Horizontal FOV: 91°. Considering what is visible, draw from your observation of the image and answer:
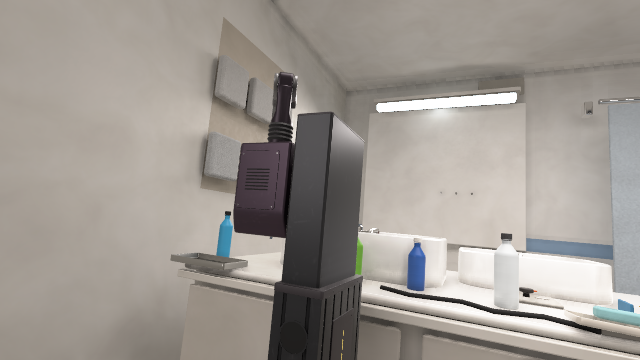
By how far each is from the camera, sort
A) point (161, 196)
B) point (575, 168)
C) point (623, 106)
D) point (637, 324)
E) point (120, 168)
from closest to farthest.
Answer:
point (637, 324) → point (120, 168) → point (161, 196) → point (623, 106) → point (575, 168)

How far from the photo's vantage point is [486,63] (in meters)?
3.041

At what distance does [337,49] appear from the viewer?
3.019 meters

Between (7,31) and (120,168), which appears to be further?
(120,168)

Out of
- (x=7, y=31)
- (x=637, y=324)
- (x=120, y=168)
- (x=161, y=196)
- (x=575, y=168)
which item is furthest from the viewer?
(x=575, y=168)

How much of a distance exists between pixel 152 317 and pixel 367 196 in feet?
7.984

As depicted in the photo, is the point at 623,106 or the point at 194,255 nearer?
the point at 194,255

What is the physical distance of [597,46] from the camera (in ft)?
8.652

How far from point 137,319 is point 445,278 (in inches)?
56.26

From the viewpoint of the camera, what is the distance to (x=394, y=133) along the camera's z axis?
11.475 ft

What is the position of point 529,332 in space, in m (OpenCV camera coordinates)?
(0.531, 0.387, 0.800)

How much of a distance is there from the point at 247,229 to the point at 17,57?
104.6 centimetres

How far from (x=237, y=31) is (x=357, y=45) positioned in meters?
1.259

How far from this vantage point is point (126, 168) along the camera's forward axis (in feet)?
4.643

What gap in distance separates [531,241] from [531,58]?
1682 millimetres

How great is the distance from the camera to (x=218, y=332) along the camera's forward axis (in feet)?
3.824

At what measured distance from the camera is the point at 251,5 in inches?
86.61

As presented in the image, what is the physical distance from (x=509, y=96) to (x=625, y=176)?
1.102m

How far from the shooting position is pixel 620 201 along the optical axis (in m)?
2.340

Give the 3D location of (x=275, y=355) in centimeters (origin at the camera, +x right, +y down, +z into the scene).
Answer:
(-8.6, 33.8, 60.8)

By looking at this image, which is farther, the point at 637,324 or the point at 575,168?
the point at 575,168

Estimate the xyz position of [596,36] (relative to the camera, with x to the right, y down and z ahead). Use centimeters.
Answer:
(220.1, -114.2, 251.2)

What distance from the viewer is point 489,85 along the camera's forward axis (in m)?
3.194
